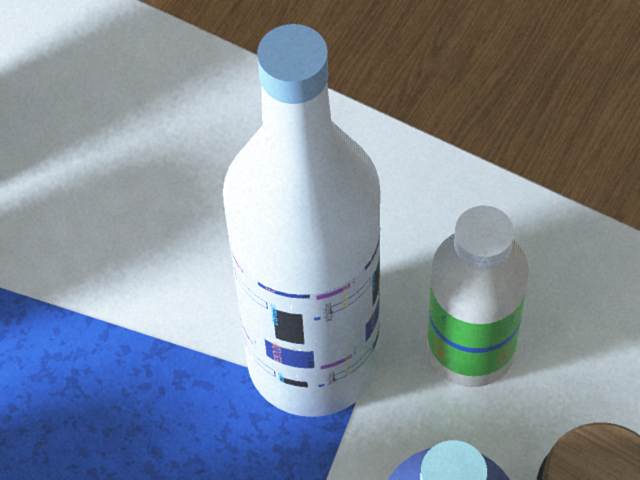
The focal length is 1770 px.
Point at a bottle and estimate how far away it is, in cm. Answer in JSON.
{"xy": [476, 299], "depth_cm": 91.8}
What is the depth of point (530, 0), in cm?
210.2
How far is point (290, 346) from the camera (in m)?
0.921
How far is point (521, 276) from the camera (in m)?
0.925
